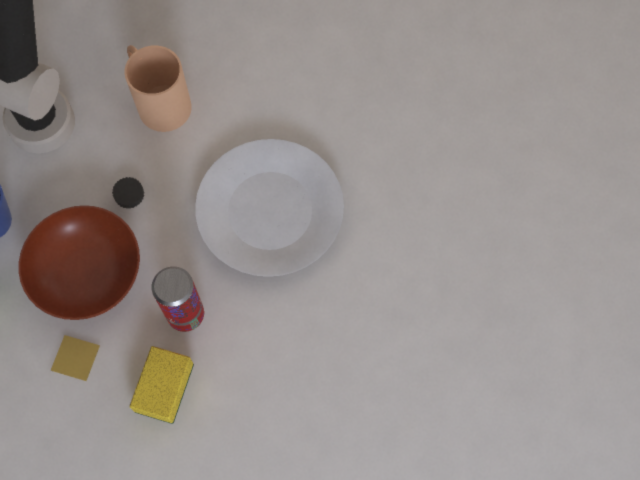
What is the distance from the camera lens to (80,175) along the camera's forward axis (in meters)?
1.391

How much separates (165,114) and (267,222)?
21.5 cm

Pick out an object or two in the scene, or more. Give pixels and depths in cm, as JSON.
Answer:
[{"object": "cap", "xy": [128, 192], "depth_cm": 136.7}, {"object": "can", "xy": [178, 298], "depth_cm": 118.7}]

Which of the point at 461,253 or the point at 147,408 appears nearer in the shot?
the point at 147,408

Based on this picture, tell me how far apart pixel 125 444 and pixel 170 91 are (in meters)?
0.486

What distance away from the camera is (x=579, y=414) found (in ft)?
4.175

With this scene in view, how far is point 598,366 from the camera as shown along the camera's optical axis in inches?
51.00

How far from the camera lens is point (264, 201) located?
137.4 centimetres

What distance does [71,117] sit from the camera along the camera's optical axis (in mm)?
1397

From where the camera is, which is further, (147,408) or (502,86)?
(502,86)

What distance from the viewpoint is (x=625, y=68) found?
145.7cm

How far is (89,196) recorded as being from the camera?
1.380m

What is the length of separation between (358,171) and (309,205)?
0.300 feet

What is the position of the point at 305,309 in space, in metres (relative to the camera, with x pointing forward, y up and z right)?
(1.322, -0.097, -0.020)

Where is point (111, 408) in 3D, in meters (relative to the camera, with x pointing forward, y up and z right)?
(1.273, -0.227, -0.281)

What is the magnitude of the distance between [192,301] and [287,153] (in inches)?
11.55

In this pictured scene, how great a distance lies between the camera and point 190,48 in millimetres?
1466

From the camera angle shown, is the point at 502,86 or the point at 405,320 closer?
the point at 405,320
